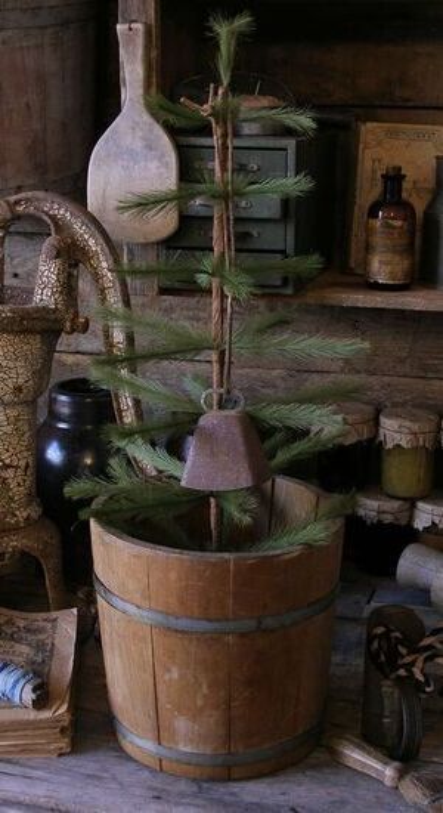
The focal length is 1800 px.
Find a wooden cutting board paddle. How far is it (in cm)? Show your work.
Pixel: (133, 154)
Opposite edges: (132, 241), (135, 22)
Size in the image = √((135 - 132)² + (241 - 22)²) = 219 px
Actual size ≈ 29.1 cm
Distance from the camera = focal length · actual size / size in the image = 1800 · 29.1 / 219 = 239.2 cm
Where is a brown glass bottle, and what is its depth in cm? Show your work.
Pixel: (390, 235)
Opposite edges: (389, 288), (393, 167)
Size in the image = √((393 - 389)² + (288 - 167)²) = 121 px
Actual size ≈ 16.6 cm
Distance from the camera = focal length · actual size / size in the image = 1800 · 16.6 / 121 = 246.9 cm
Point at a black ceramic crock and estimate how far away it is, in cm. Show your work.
Pixel: (73, 460)
Opposite edges: (68, 583), (76, 379)
Size in the image = √((76 - 68)² + (583 - 379)²) = 204 px
Actual size ≈ 28.7 cm
Distance from the camera = focal length · actual size / size in the image = 1800 · 28.7 / 204 = 253.2 cm
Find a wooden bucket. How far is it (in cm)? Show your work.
Pixel: (219, 646)
Opposite edges: (172, 770), (284, 478)
Size in the image = √((284 - 172)² + (770 - 478)²) = 313 px
Actual size ≈ 35.8 cm
Distance from the camera = focal length · actual size / size in the image = 1800 · 35.8 / 313 = 205.9 cm
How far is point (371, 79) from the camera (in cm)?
260.0
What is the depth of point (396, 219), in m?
2.453
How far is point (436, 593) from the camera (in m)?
2.490
